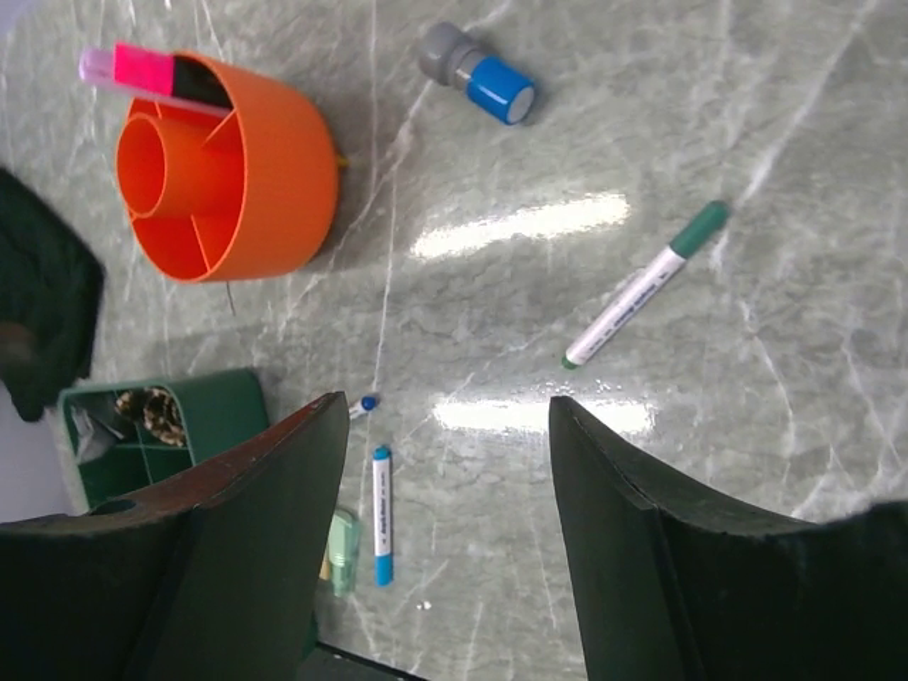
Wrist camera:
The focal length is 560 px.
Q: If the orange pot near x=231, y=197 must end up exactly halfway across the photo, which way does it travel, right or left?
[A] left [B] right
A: [B] right
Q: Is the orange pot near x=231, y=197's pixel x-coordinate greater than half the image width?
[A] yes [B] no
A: [B] no
